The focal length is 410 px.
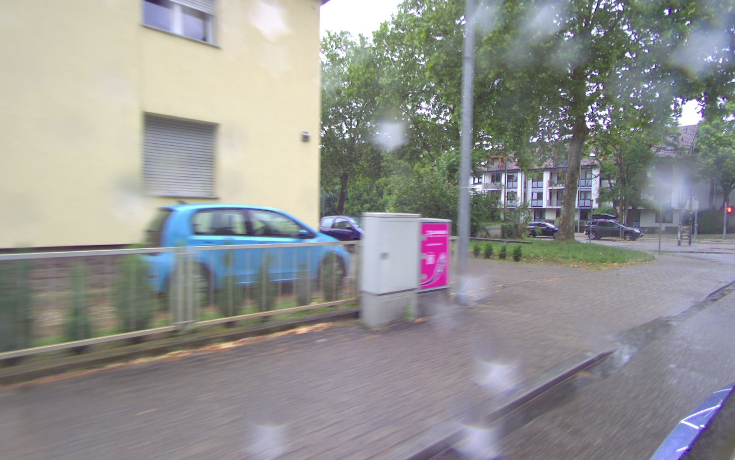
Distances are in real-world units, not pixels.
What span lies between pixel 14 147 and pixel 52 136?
520 millimetres

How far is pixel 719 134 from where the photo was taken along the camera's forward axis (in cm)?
4390

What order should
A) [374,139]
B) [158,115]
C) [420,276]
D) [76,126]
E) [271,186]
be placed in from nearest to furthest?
[420,276], [76,126], [158,115], [271,186], [374,139]

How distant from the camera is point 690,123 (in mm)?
51137

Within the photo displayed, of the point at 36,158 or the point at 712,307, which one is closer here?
the point at 36,158

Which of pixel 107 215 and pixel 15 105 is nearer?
pixel 15 105

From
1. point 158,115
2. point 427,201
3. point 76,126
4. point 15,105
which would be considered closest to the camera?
point 15,105

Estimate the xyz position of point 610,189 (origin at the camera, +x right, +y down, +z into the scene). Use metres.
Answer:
(29.54, -4.80, 49.26)

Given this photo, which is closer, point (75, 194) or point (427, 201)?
point (75, 194)

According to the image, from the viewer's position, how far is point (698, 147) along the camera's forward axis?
5030 centimetres

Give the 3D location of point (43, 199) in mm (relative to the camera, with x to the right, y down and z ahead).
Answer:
(-5196, -467, 6519)

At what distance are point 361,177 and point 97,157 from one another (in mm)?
40481

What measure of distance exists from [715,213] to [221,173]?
56.0 m

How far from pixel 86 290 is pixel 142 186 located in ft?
14.2

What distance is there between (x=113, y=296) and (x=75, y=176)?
2.04 m

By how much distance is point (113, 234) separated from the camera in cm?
720

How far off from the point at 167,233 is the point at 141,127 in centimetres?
292

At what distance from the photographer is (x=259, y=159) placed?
9.00 m

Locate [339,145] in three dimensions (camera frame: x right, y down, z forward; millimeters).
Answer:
(-2461, -7256, 36049)

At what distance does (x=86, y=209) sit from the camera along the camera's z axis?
6.91 m

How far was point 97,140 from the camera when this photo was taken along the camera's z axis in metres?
6.96

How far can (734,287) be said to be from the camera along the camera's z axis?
30.3ft

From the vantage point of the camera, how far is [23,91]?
6.29m
